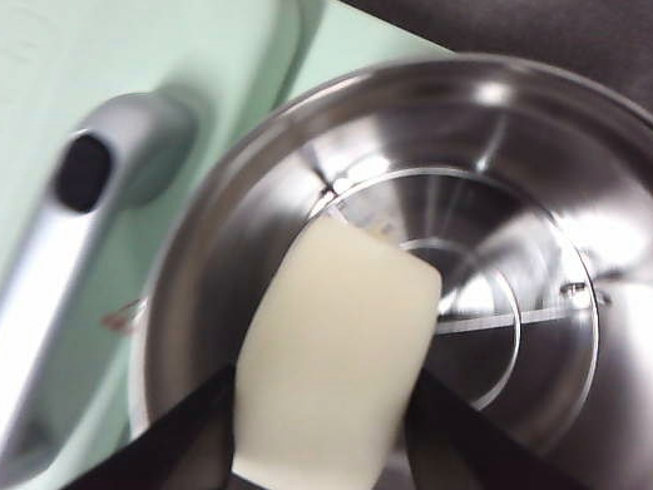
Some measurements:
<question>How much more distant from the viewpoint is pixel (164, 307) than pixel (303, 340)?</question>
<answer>It's 4.4 centimeters farther away.</answer>
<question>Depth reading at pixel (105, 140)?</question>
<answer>Pixel (105, 140) sits about 16.2 centimeters away.</answer>
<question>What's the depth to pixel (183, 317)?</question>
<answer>It's roughly 15.6 centimeters from the lens.</answer>
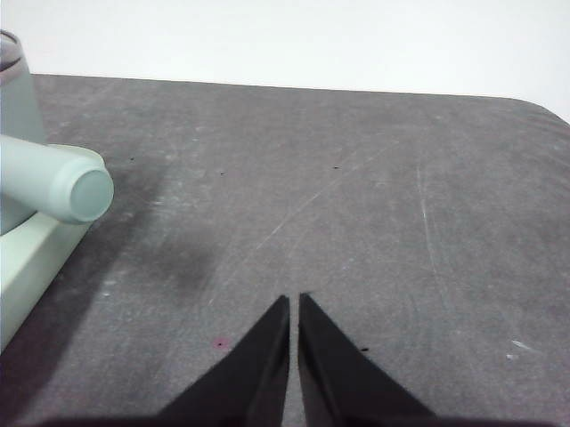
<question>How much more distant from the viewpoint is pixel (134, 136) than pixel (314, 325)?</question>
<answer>It's 38.7 centimeters farther away.</answer>
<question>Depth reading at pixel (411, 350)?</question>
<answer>Pixel (411, 350) sits about 25.2 centimeters away.</answer>
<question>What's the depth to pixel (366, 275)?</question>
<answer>It's roughly 30.7 centimeters from the lens.</answer>
